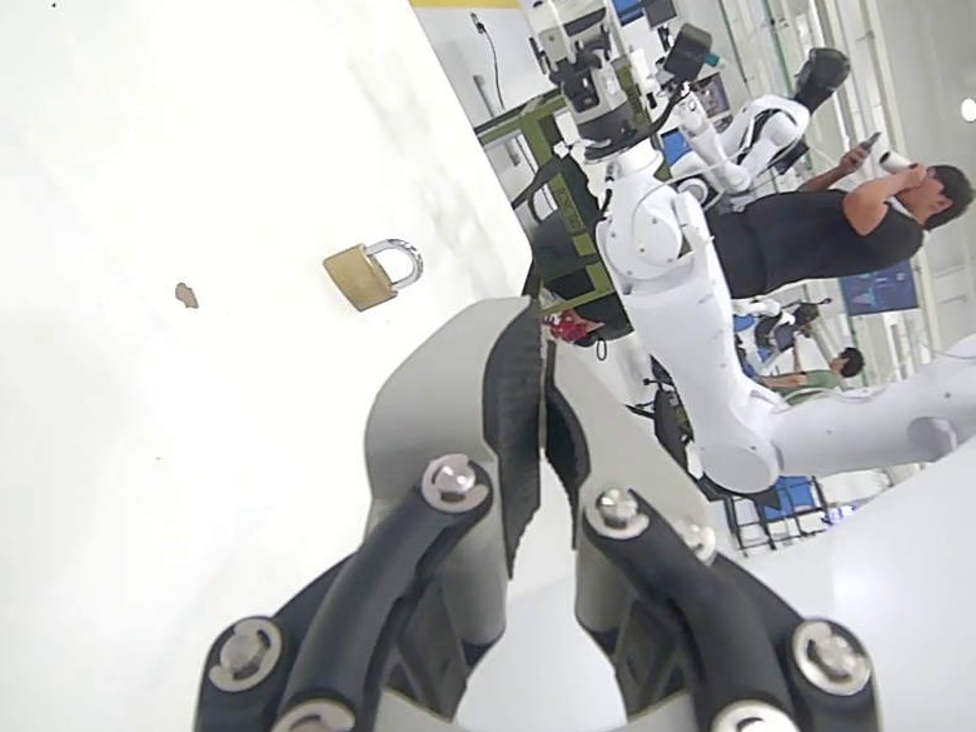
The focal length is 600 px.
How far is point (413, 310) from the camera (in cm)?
50.3
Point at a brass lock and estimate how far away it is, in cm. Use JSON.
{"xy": [353, 269], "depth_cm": 40.9}
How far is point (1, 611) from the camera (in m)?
0.18
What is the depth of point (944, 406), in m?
0.57
